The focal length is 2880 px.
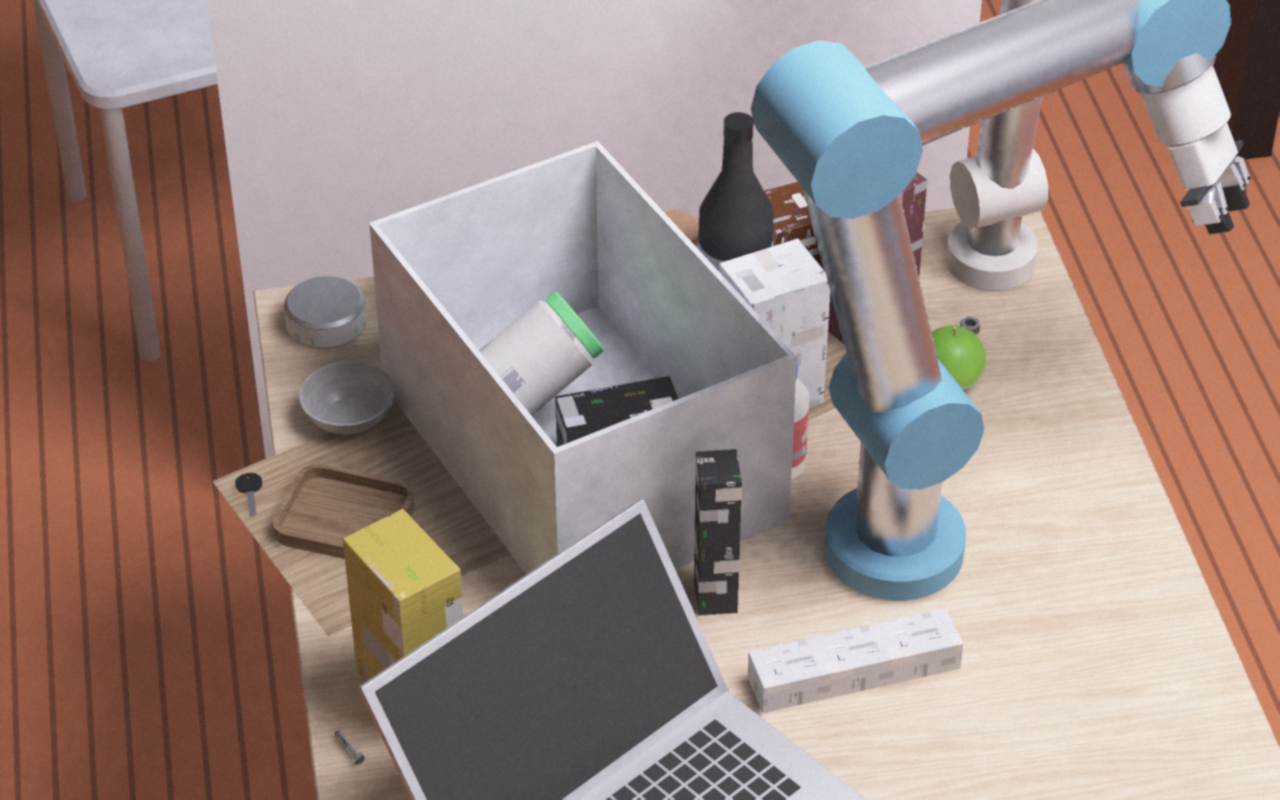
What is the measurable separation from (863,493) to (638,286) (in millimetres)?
375

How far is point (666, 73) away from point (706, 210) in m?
0.516

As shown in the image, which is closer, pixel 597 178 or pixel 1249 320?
pixel 597 178

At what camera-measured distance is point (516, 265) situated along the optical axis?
2.989 meters

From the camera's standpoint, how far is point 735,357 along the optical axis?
2.820 metres

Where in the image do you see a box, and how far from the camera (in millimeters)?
(717, 531), 2687 millimeters

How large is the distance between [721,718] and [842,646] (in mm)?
134

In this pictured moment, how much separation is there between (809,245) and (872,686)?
53.7 cm

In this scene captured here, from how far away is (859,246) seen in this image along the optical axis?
2472 millimetres

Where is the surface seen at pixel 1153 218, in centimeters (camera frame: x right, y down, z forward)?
(74.5, -26.3, 417.9)

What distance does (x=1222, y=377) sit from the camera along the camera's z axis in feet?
12.891

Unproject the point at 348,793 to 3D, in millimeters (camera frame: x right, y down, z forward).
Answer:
(-264, 356, 2607)

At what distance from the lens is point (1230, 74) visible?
4209 mm

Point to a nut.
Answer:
(972, 323)

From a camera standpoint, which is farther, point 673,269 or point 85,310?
point 85,310

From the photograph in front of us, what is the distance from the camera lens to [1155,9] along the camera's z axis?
100.95 inches

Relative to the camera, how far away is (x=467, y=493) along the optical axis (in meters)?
2.880

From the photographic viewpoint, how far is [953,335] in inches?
116.62

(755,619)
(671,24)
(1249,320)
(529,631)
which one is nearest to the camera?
(529,631)
